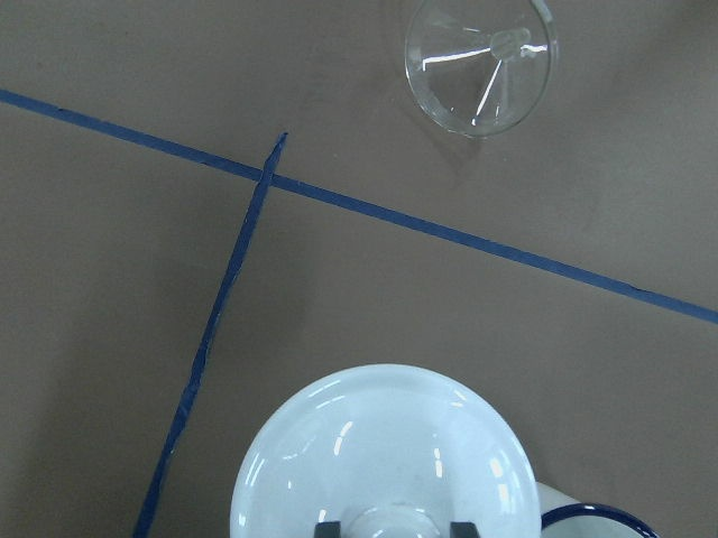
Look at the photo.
<question>How far away from the viewer does point (608,315) sit?</question>
<answer>15.9 in</answer>
<question>Range to point (673,433)?</question>
<answer>15.4 in</answer>
<question>Tell me the distance from the camera to point (114,386).</question>
<answer>14.5 in</answer>
<question>Check: point (218,363) nearer than 10 in to camera?</question>
<answer>no</answer>
<question>distance camera point (101,47)</question>
<answer>16.3 in</answer>
<question>Camera distance of point (616,378)?</question>
<answer>15.5 in</answer>
<question>Compute the depth of point (57,342) in camera coordinates.</question>
<answer>14.6 in</answer>
